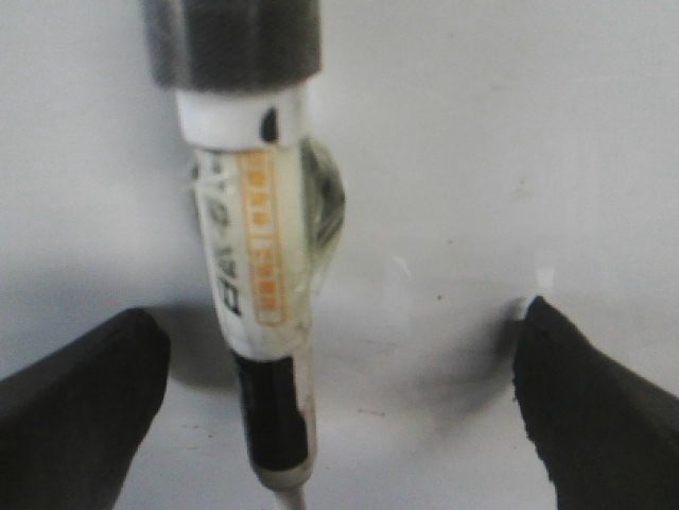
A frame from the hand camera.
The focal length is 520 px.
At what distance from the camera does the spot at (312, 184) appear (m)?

About 0.097 m

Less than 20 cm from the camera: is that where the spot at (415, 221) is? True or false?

True

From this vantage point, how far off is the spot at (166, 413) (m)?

About 0.138 m

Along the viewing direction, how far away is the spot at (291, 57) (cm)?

About 7.0 cm

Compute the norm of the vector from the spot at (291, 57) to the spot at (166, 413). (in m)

About 0.106 m

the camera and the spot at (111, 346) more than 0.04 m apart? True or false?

True

